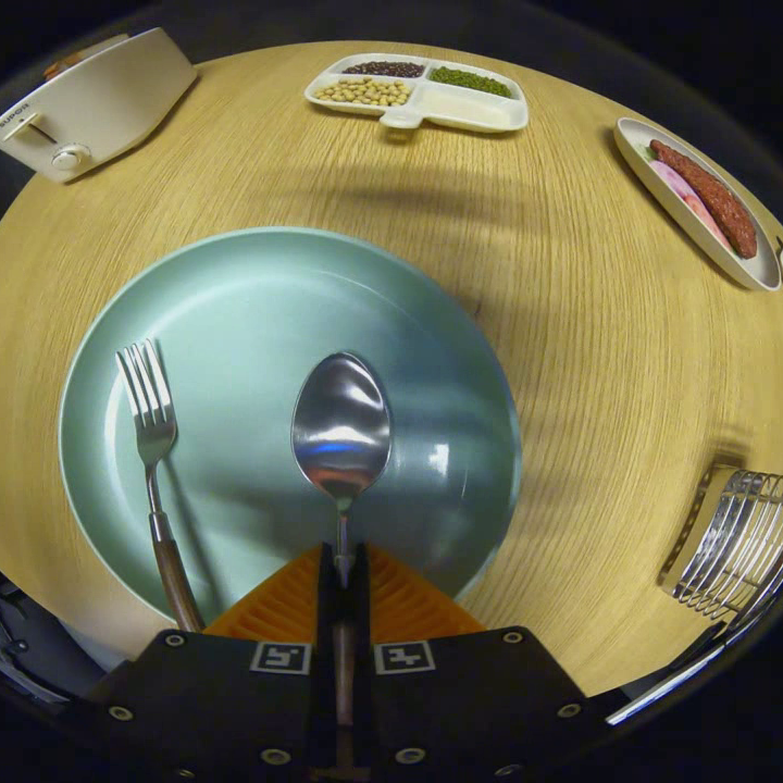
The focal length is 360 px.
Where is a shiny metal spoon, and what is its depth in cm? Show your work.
Pixel: (343, 411)
Edges: (301, 469), (383, 469)
Apparent size = 383 - 301 = 82 px
Real size ≈ 3.5 cm
Distance = focal length × real size / apparent size = 360 × 3.5 / 82 = 15.4 cm
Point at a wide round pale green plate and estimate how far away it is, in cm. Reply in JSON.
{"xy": [271, 297], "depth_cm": 16.3}
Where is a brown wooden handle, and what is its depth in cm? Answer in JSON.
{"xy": [164, 547], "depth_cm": 13.8}
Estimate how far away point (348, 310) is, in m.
0.16
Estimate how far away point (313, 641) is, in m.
0.07
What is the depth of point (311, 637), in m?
0.08
